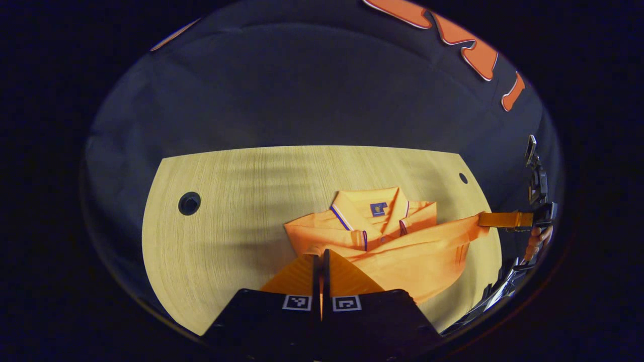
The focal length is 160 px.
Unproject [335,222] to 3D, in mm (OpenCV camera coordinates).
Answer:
(28, 87, 302)

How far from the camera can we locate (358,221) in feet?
1.004

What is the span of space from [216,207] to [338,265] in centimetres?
28.8

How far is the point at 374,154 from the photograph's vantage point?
0.438m

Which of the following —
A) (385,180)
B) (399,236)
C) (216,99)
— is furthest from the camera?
(385,180)

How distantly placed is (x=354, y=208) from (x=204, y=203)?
32.5cm

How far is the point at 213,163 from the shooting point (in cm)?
34.3

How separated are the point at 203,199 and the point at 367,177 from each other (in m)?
0.393

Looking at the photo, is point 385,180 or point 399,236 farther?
point 385,180

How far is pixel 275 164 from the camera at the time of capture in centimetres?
36.8

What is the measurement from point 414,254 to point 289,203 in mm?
284

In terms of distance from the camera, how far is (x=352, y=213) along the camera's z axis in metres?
0.315

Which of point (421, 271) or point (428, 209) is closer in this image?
point (421, 271)

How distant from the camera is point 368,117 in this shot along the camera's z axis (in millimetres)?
332

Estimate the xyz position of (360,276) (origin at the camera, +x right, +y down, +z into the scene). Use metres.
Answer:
(0.027, 0.074, 0.092)

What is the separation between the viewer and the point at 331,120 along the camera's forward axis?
0.333 meters

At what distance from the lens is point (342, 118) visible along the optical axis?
0.331m

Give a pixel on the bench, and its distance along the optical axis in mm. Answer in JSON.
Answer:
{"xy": [226, 201], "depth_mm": 295}
